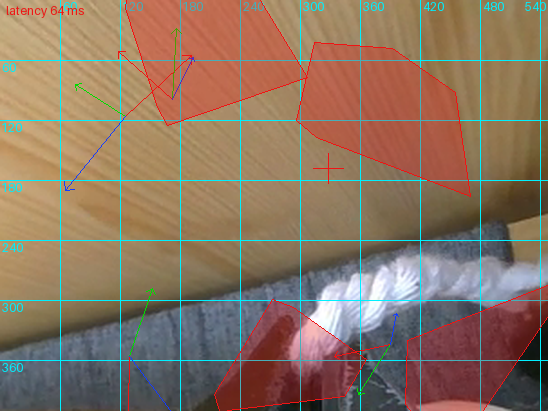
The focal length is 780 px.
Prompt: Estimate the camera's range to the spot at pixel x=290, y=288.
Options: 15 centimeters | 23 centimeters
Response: 23 centimeters

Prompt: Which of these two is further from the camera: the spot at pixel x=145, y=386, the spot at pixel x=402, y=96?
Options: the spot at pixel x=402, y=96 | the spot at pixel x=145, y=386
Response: the spot at pixel x=145, y=386

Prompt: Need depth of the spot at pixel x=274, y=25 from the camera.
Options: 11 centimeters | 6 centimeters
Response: 11 centimeters

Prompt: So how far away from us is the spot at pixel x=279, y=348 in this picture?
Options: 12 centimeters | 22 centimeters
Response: 12 centimeters

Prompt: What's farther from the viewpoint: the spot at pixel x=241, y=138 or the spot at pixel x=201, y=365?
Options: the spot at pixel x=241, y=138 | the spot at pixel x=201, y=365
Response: the spot at pixel x=201, y=365

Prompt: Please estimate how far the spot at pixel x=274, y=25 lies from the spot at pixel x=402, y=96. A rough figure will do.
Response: 4 centimeters.

